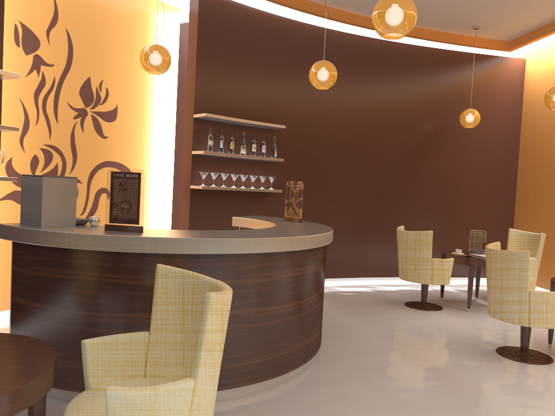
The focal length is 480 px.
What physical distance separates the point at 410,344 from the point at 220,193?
298 centimetres

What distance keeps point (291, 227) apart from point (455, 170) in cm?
470

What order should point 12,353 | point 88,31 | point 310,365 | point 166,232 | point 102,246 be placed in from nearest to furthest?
1. point 12,353
2. point 102,246
3. point 166,232
4. point 310,365
5. point 88,31

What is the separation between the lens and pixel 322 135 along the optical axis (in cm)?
709

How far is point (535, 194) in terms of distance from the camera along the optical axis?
7675 millimetres

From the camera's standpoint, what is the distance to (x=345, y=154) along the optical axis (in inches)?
287

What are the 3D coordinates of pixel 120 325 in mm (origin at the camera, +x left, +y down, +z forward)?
(978, 729, 2985)

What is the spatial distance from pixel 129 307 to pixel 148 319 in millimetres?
138

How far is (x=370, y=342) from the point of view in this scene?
182 inches

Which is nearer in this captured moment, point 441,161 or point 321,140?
point 321,140

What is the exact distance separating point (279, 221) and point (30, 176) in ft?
7.80

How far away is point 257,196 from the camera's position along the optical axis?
21.6 feet

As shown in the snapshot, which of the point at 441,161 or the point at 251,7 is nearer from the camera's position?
the point at 251,7

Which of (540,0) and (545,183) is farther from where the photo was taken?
(545,183)

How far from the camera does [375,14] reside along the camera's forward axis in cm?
319

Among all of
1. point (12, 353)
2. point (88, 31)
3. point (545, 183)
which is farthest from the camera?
point (545, 183)

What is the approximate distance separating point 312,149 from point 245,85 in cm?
138

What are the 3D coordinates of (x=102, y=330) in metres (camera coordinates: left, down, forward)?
(1.09, 0.76, 2.99)

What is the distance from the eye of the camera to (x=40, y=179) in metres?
3.15

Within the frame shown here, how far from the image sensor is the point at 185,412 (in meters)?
1.86

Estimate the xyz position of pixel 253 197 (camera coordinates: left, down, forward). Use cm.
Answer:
(32, -14, 656)

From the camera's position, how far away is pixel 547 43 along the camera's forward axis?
7.43m

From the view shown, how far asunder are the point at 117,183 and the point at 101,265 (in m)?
0.55
